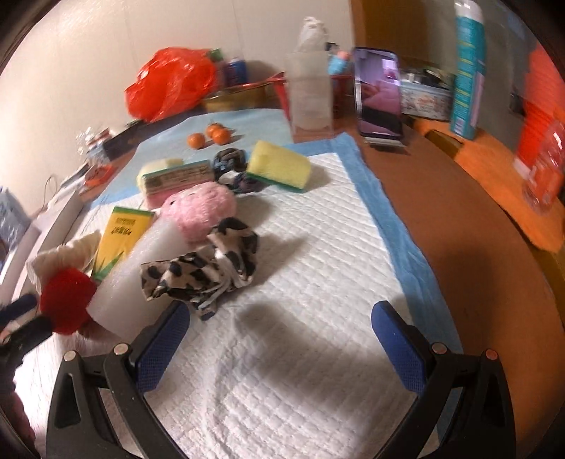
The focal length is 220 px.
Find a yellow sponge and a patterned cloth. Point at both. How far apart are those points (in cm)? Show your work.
Yellow sponge: pixel (275, 165), depth ~ 19.8 cm
Patterned cloth: pixel (224, 265), depth ~ 13.7 cm
Gap across the image ~ 9.2 cm
Depth gap = 19.8 - 13.7 = 6.1 cm
Total distance = sqrt(gap across the image**2 + depth gap**2) = sqrt(9.2**2 + 6.1**2) = 11.0 cm
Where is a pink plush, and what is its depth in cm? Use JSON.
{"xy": [198, 208], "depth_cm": 16.2}
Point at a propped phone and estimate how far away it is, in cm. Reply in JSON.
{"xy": [377, 75], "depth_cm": 24.2}
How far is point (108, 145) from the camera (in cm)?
44.4
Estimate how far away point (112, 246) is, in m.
0.14
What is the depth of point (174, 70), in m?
0.37
